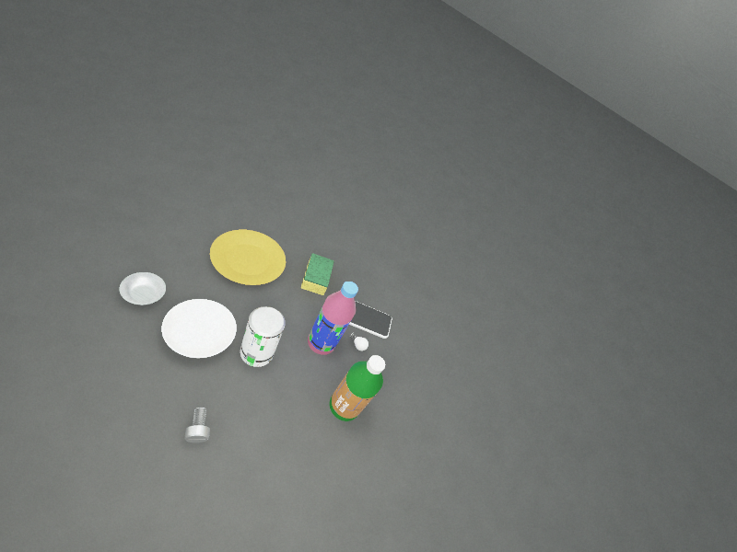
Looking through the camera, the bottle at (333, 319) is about 80.0 centimeters away.
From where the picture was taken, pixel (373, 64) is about 205.1 centimeters away.
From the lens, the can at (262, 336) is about 73.6 centimeters away.
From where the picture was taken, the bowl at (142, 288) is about 83.7 centimeters away.
